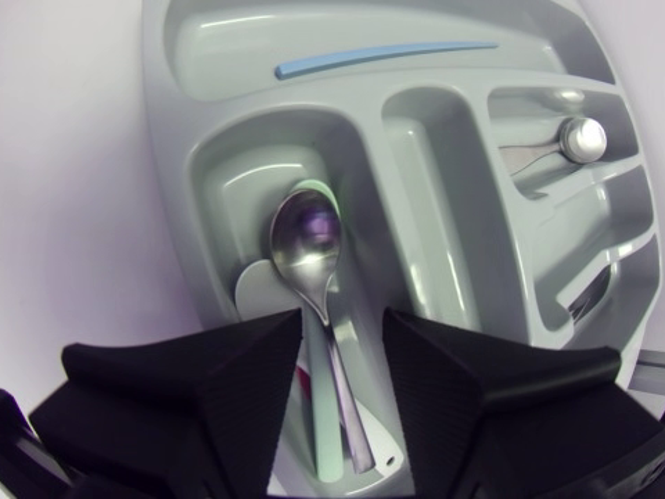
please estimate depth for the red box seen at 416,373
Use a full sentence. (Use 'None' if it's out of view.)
None

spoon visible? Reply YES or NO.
YES

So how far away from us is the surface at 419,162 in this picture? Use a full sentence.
The range from the camera to the surface at 419,162 is 0.135 metres.

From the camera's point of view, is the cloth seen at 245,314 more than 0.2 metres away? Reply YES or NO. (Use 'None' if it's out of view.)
None

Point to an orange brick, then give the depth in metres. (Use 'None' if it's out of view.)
None

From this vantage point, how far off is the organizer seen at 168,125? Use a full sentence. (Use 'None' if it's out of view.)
In camera coordinates, the organizer seen at 168,125 has a depth of 0.086 metres.

